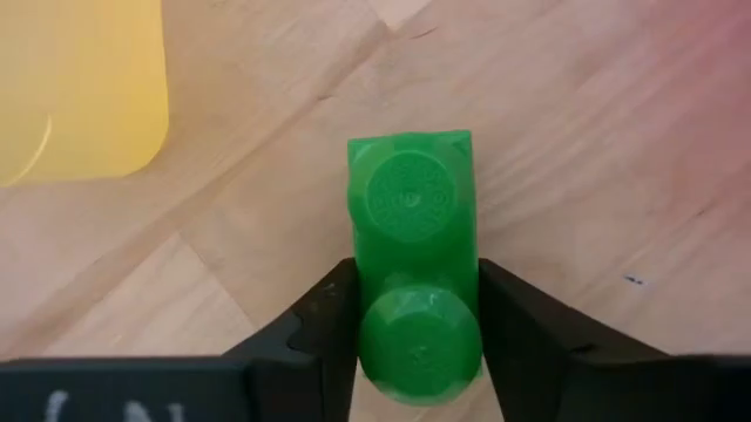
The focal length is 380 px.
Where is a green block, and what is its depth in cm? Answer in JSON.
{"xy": [411, 168], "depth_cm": 7.9}
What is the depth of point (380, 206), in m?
0.079
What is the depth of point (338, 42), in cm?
11.1
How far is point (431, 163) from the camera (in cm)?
7.8
